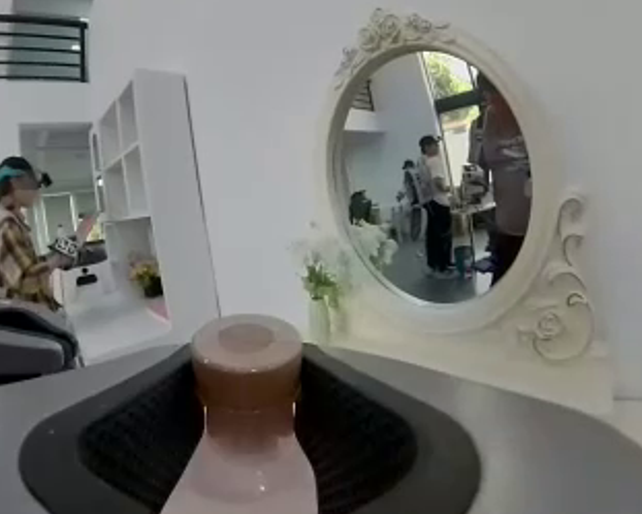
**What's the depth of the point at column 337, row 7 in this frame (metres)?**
Depth: 0.658 metres.

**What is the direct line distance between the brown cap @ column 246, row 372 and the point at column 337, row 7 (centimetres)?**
The distance is about 88.9 centimetres.

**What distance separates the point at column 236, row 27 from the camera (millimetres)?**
Approximately 904 millimetres.

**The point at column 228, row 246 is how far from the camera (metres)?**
Roughly 1.274 metres.

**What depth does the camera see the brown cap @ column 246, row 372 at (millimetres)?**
86 millimetres, roughly.

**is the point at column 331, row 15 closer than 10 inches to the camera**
No.

